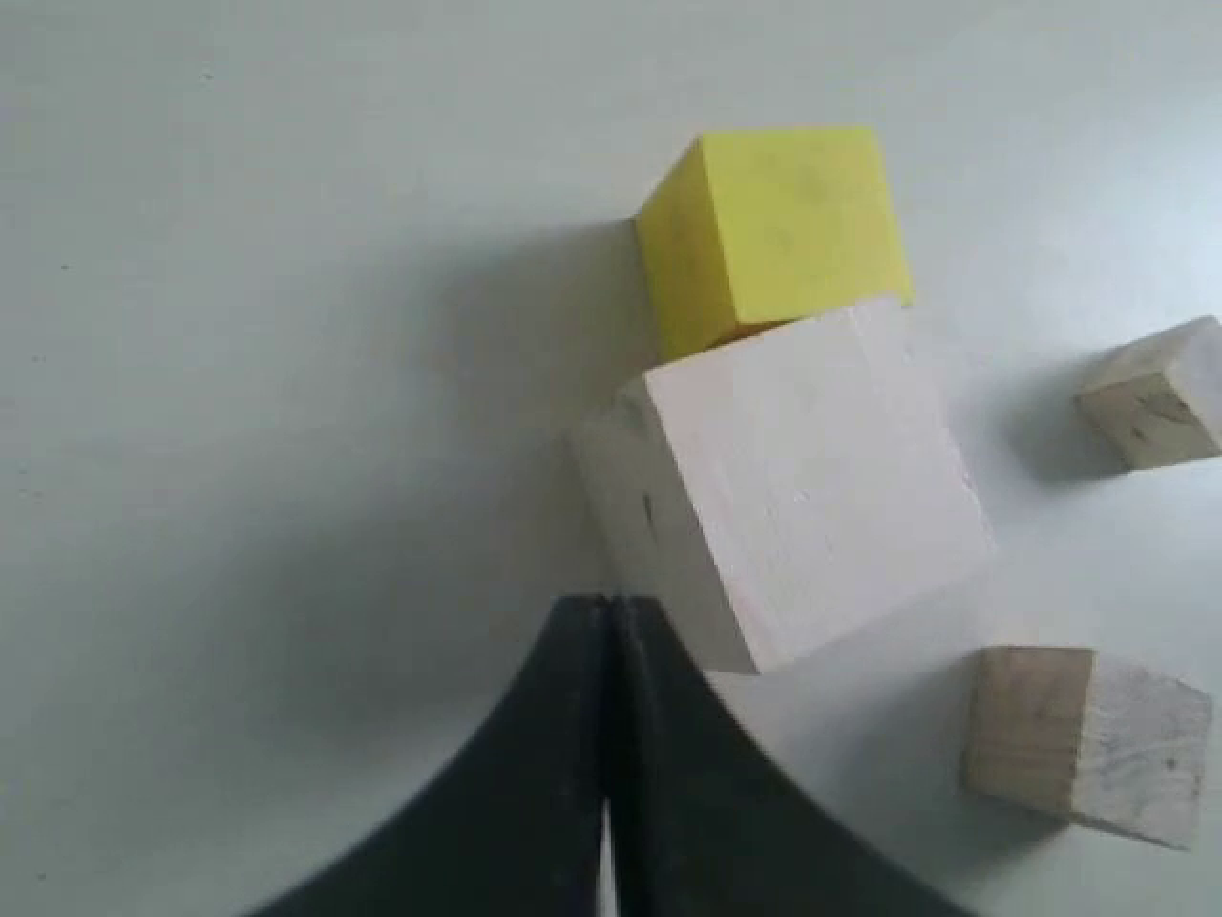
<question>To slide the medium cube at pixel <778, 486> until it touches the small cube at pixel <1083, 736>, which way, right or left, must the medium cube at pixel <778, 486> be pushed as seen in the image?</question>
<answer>right</answer>
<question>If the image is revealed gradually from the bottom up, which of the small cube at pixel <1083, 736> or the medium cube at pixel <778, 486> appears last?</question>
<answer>the medium cube</answer>
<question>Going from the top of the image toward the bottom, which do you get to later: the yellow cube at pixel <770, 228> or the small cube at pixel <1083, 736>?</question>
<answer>the small cube</answer>
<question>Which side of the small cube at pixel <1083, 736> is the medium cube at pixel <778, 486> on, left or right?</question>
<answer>left</answer>
